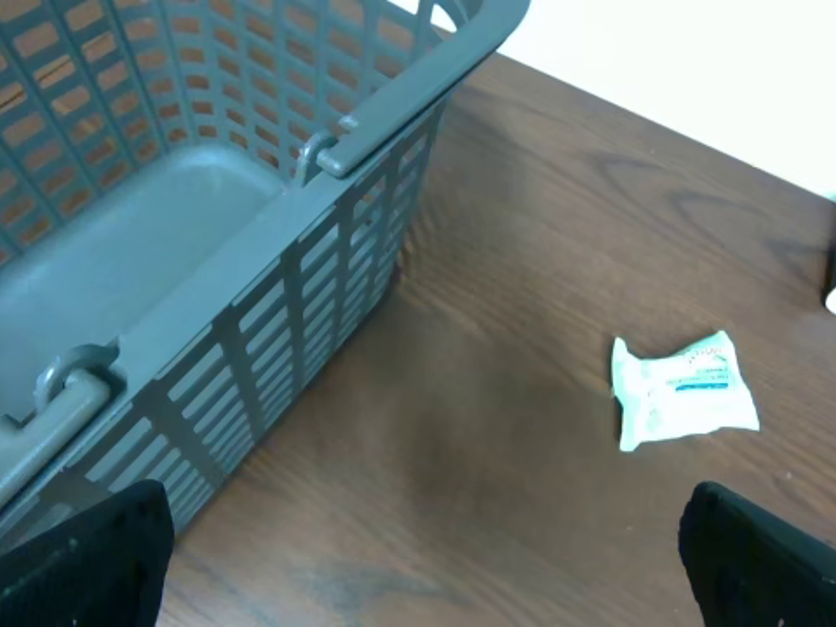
How far to the side of the end effector does the packet @ (683, 392) lie?
=> 7.9in to the right
Work out how far the packet @ (683, 392) is from the camera's viewpoint.
=> 17.0in
